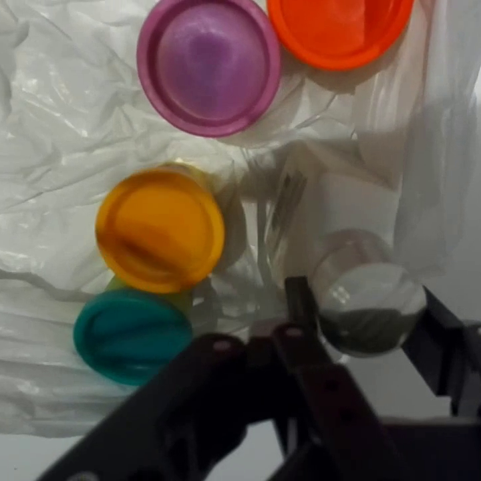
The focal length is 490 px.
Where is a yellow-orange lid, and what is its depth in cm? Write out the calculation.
Pixel: (159, 221)
Opposite edges: (108, 266), (213, 196)
Apparent span = sqrt((213 - 108)^2 + (266 - 196)^2) = 126 px
Actual span: about 5.1 cm
Depth = focal length * actual span / apparent span = 490 * 5.1 / 126 = 19.8 cm
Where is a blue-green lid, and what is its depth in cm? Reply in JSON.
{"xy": [133, 329], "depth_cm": 20.6}
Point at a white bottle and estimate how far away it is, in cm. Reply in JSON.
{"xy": [332, 221], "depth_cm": 16.4}
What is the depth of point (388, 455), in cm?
7.6
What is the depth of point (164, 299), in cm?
20.4
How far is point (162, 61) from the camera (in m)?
0.17
